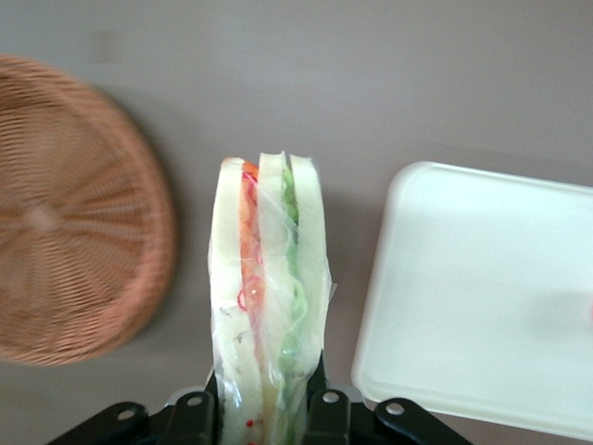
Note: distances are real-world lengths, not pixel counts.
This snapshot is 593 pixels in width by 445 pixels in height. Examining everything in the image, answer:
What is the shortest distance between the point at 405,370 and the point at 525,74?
31.7 cm

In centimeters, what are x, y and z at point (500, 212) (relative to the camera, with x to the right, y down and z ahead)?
(19.9, -1.0, 36.1)

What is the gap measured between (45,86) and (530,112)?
0.435 m

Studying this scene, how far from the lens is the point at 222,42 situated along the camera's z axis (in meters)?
0.351

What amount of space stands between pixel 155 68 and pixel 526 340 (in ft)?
1.530

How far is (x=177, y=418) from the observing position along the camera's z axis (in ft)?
0.333

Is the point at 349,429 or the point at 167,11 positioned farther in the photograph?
the point at 167,11

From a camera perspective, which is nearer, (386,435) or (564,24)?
(386,435)

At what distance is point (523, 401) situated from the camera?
400 mm

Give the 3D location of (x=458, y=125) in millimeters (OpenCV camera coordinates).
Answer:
(152, -92, 351)

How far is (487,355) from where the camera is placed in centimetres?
39.3

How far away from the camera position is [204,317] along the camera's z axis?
0.410 meters

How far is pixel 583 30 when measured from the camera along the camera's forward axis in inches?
12.97

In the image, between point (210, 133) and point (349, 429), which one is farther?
point (210, 133)

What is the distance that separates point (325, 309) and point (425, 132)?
10.32 inches

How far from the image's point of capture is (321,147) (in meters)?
0.364

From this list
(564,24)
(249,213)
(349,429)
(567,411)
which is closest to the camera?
(349,429)

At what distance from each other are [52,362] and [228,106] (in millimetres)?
310

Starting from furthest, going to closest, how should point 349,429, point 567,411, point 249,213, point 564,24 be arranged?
point 567,411 > point 564,24 > point 249,213 > point 349,429

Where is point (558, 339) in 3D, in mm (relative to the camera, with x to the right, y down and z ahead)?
(274, 122, 384)

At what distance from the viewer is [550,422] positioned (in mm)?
403

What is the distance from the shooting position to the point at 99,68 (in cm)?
36.3

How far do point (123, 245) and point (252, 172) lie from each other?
0.258 meters
